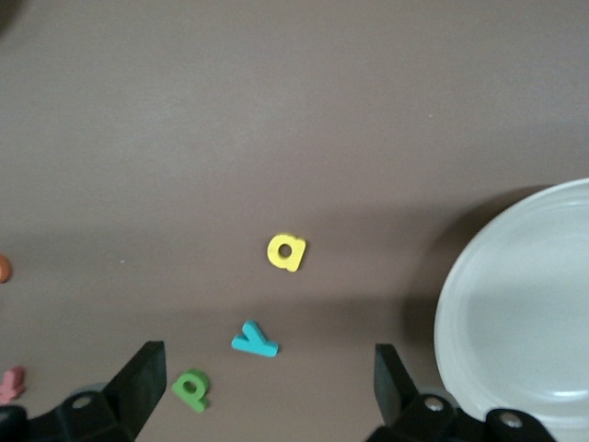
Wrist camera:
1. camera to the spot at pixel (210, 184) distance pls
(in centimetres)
26
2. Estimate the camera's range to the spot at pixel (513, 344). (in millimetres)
251
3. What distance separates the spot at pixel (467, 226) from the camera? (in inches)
10
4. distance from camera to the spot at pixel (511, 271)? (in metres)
0.24
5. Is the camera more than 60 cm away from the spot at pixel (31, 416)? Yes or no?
No.
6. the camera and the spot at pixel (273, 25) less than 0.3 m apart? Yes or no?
Yes.
